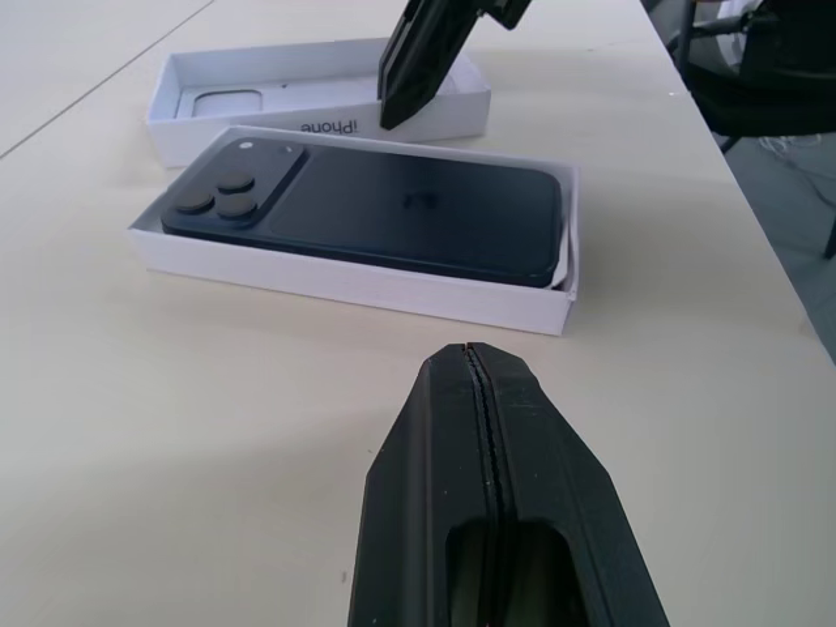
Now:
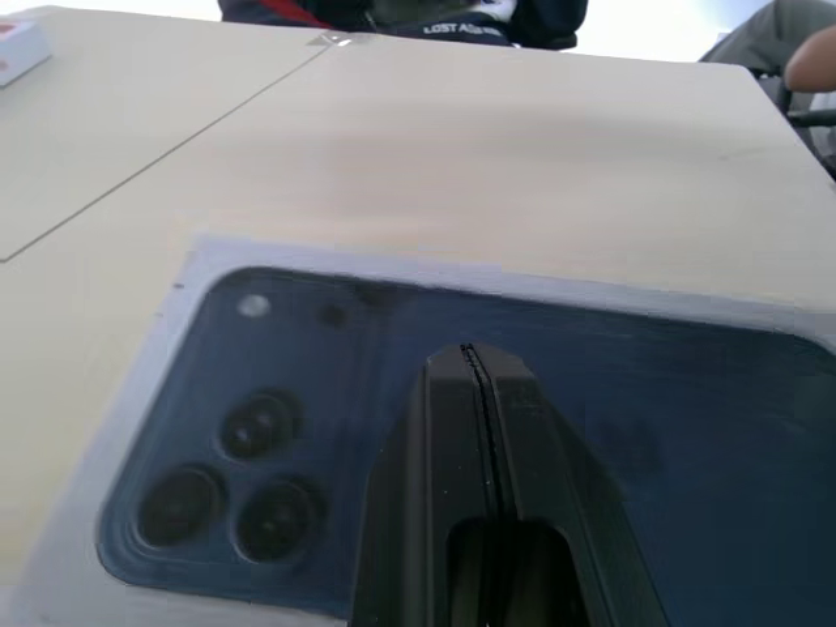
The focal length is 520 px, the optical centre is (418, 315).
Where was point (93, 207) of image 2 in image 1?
[49, 126]
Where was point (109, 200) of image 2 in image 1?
[61, 120]
